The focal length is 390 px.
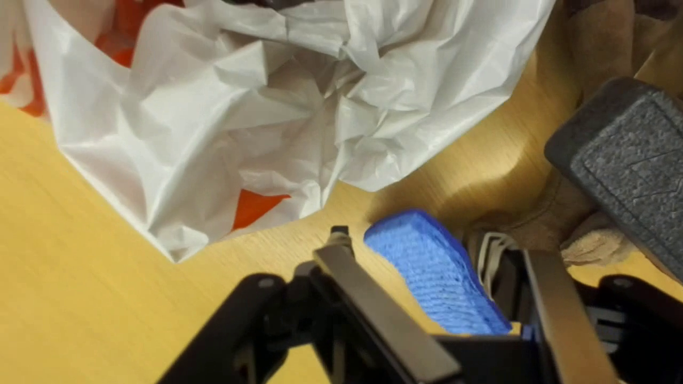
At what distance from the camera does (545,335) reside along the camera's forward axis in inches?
3.49

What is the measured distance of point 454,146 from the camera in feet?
0.94

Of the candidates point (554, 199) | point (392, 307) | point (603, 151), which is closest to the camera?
point (392, 307)

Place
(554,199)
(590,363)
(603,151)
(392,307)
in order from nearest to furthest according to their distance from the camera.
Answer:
(590,363) → (392,307) → (603,151) → (554,199)

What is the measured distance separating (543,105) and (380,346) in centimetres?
23.8

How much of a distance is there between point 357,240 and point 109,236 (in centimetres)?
22.5

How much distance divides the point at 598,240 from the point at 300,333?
0.21 metres

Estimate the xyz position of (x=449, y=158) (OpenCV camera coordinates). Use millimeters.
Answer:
(79, -26, 290)

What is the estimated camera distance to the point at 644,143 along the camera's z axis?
0.606 ft

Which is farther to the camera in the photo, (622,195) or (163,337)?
(163,337)

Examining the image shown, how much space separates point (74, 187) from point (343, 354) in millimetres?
340

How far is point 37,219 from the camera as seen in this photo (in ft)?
1.17

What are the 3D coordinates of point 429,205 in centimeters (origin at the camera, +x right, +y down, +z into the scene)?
(6.7, 0.9, 30.5)

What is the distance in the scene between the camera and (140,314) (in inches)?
14.94

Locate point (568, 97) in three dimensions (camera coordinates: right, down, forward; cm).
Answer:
(14.8, -6.3, 25.8)

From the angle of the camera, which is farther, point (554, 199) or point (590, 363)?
point (554, 199)

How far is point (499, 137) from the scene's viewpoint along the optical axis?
27.7cm

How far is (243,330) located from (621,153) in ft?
0.63

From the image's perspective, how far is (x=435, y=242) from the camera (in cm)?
24.4

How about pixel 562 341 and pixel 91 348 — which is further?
pixel 91 348

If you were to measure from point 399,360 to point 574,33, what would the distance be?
232 mm

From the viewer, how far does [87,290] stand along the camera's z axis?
37.6 centimetres

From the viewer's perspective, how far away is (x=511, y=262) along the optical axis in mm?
139
